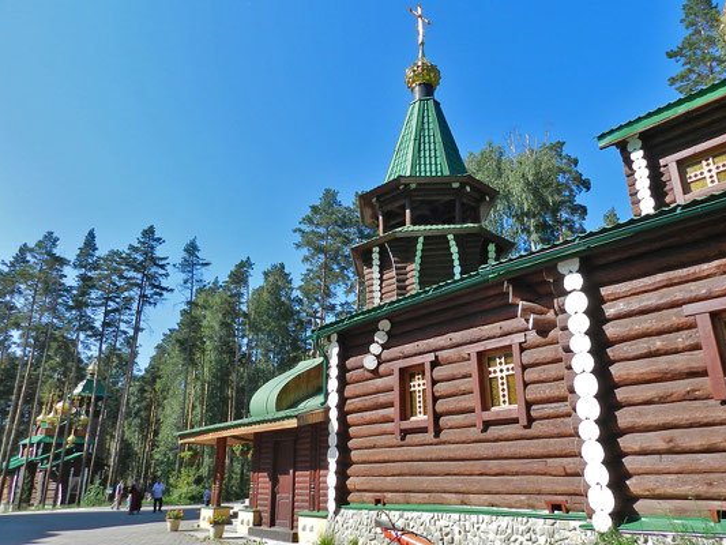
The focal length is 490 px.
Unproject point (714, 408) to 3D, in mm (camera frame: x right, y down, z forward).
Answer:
(3985, 1536, 5406)

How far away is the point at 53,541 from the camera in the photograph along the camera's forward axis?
42.3 ft

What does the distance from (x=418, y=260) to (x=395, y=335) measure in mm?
5374

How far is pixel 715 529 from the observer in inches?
200

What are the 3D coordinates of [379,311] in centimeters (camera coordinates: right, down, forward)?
(33, 78, 971)

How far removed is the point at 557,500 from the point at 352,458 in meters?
4.53

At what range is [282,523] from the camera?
13.0m

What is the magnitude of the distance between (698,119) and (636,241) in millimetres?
4408

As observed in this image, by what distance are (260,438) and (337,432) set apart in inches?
217

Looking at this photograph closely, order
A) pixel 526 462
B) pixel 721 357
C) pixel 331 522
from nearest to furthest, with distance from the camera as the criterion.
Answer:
pixel 721 357, pixel 526 462, pixel 331 522

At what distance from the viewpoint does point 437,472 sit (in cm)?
830

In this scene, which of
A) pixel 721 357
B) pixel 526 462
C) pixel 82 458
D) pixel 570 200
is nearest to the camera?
pixel 721 357

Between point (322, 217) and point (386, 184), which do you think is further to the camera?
point (322, 217)

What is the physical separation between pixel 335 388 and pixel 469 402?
3429 mm

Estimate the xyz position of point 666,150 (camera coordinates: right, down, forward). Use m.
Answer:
(5.90, -2.37, 9.29)

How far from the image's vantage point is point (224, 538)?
43.1 ft

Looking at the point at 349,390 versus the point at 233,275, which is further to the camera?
the point at 233,275

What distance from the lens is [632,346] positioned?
6.17 metres

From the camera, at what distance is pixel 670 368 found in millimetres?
5792

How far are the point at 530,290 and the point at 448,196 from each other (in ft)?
27.5

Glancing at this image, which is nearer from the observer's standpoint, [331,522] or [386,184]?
[331,522]

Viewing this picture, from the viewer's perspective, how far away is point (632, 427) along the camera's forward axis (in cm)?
595

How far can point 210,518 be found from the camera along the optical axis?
14053 mm
